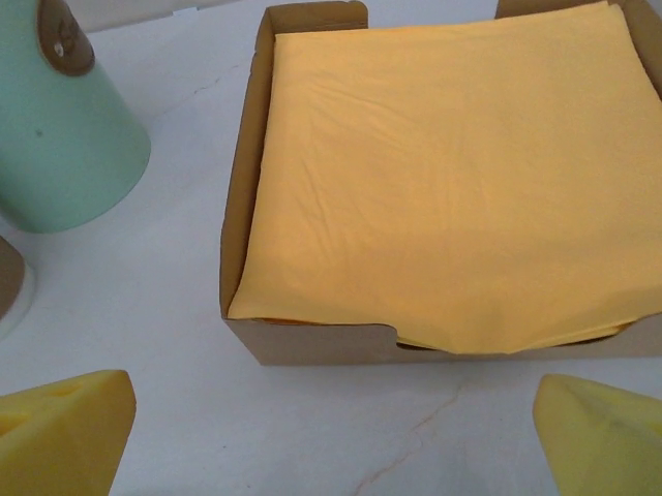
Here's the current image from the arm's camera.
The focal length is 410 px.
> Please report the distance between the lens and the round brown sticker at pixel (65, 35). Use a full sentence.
The round brown sticker at pixel (65, 35) sits 0.198m from the camera.
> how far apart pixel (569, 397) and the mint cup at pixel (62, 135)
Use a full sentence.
The actual distance between pixel (569, 397) and the mint cup at pixel (62, 135) is close to 0.242m.
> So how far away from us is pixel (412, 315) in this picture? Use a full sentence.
The camera is separated from pixel (412, 315) by 0.146m.
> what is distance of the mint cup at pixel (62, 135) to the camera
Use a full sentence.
In camera coordinates, the mint cup at pixel (62, 135) has a depth of 0.208m.
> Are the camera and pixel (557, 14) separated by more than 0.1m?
yes
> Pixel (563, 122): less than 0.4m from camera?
yes
